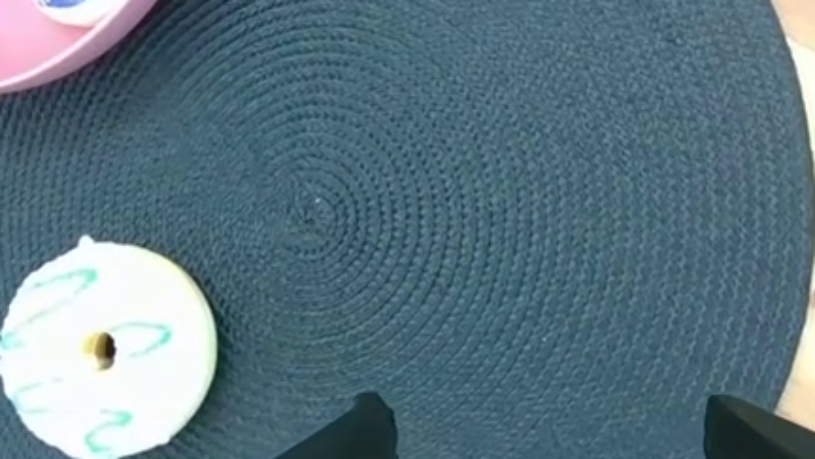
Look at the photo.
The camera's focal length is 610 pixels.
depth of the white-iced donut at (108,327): 9 inches.
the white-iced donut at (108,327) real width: 3 inches.
